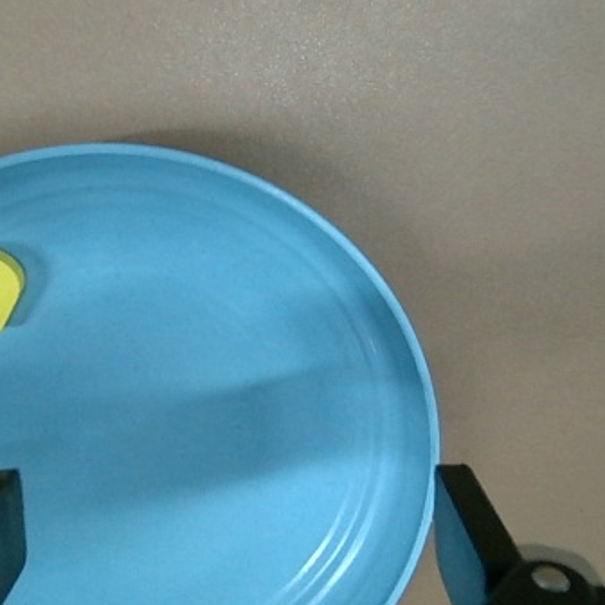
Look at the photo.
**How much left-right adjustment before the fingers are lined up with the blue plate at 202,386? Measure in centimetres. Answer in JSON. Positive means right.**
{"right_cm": -1.2}

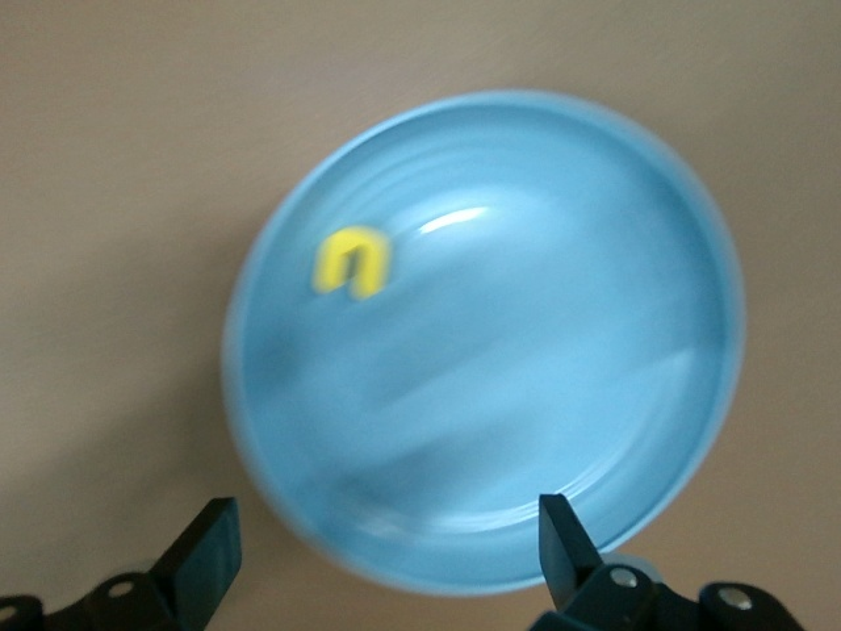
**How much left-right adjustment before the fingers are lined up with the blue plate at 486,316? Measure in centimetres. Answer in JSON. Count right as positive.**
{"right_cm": 3.8}

